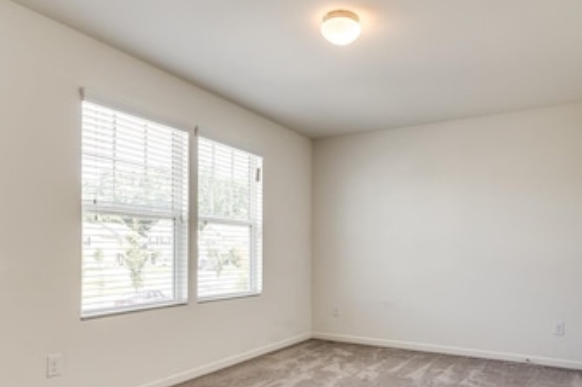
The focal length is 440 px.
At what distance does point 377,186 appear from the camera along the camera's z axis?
4.94m

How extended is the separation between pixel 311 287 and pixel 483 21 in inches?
137

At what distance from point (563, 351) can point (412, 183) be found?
7.29 ft

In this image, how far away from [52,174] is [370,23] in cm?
216

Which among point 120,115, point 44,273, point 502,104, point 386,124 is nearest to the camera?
point 44,273

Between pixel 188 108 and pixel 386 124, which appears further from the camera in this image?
pixel 386 124

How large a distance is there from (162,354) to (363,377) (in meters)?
1.64

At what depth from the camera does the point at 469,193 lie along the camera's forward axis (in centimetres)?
436

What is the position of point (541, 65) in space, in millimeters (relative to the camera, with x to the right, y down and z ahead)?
(1865, -932, 3205)

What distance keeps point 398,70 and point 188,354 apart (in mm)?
2822

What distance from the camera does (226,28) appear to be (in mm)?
2965

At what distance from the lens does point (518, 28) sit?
274 cm

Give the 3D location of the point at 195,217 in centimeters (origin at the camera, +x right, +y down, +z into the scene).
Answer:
(-78, 23, 378)

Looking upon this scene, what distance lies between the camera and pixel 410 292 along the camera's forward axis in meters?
4.57

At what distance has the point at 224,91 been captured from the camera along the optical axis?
4.03 metres

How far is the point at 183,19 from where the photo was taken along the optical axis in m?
2.90

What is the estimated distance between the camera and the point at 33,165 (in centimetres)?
279

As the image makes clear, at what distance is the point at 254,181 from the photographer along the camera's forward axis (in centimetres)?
457

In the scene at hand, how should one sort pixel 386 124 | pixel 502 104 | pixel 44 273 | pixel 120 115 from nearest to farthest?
pixel 44 273 < pixel 120 115 < pixel 502 104 < pixel 386 124

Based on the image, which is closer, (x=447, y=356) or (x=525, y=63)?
(x=525, y=63)

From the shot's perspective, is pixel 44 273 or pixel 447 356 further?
pixel 447 356

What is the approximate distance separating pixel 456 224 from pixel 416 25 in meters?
2.31

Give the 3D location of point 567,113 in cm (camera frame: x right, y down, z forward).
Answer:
(258, -73, 394)
